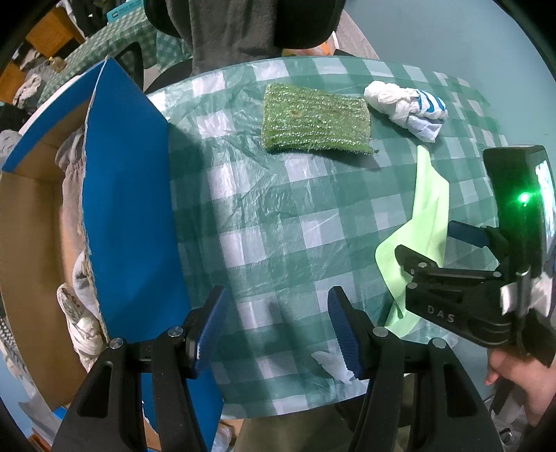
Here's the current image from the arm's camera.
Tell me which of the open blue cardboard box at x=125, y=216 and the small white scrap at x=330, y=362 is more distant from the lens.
small white scrap
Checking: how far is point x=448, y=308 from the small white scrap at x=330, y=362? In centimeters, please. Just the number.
12
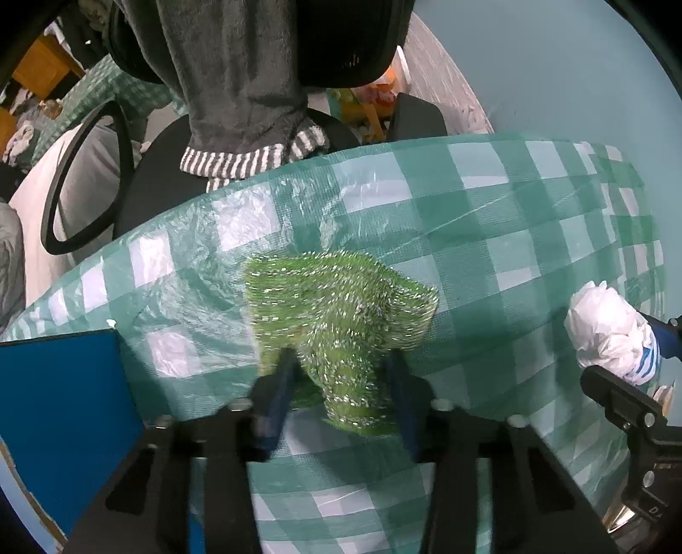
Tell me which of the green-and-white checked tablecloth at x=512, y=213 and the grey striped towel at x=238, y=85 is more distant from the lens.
grey striped towel
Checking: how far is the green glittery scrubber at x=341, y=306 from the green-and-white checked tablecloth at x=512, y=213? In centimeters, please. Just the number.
12
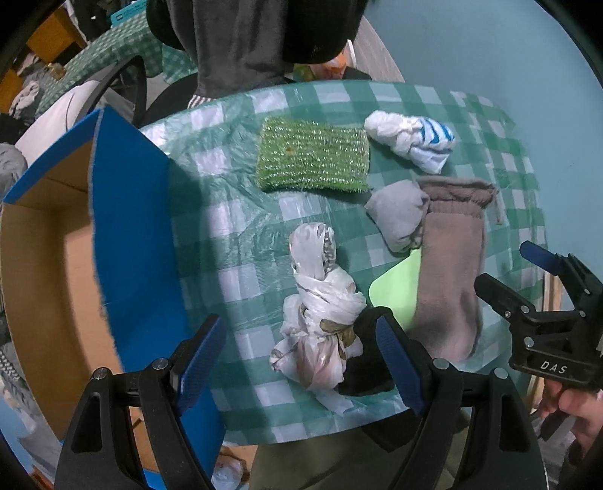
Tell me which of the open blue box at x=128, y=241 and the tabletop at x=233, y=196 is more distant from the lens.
tabletop
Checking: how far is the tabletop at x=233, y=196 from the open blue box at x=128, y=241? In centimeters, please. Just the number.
11
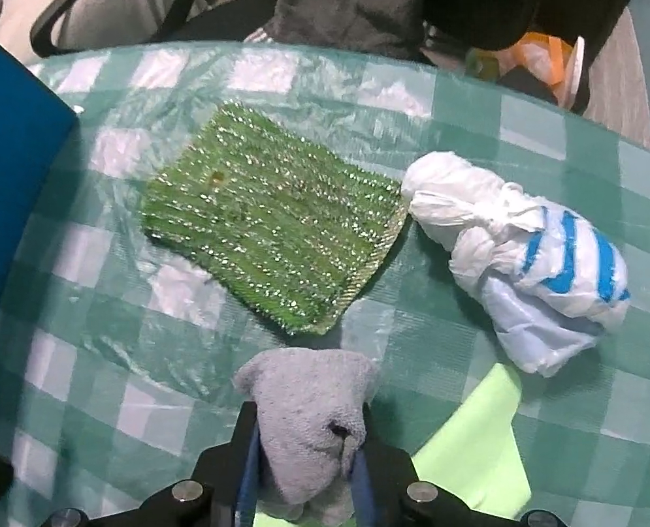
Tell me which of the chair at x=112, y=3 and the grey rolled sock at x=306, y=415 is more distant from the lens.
chair
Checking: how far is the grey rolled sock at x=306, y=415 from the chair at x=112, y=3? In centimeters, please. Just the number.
111
